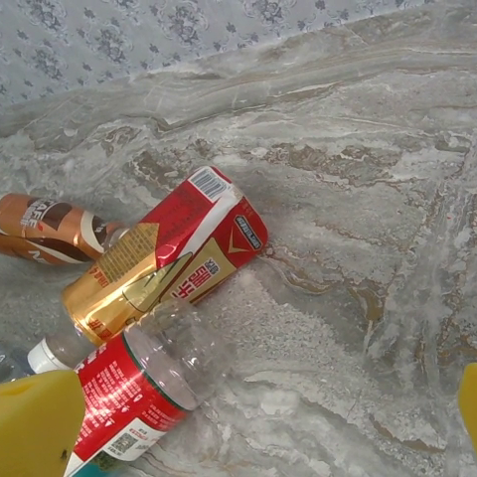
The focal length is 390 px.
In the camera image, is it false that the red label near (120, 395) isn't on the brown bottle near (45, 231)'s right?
yes

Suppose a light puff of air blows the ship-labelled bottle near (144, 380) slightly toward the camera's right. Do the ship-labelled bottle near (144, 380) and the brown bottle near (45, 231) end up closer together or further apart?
further apart

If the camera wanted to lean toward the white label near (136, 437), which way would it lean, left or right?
left

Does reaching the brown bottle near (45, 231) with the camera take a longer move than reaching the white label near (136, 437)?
yes

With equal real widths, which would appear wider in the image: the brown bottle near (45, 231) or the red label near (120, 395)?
the red label

